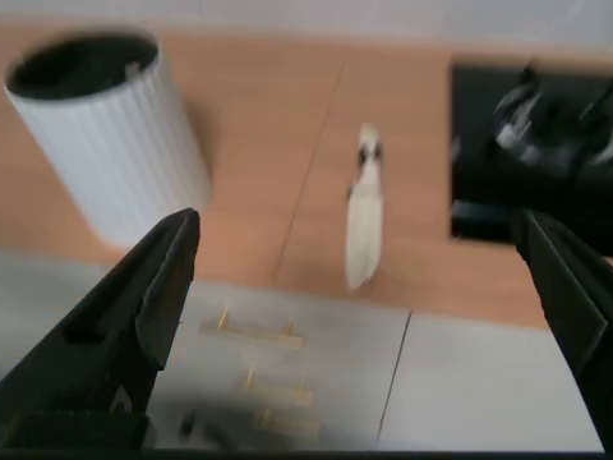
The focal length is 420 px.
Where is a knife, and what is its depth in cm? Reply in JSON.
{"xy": [363, 219], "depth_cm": 49.9}
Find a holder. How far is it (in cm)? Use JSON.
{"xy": [113, 128], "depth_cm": 37.0}
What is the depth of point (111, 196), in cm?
40.9
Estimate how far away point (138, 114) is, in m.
0.387
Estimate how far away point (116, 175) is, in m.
0.397
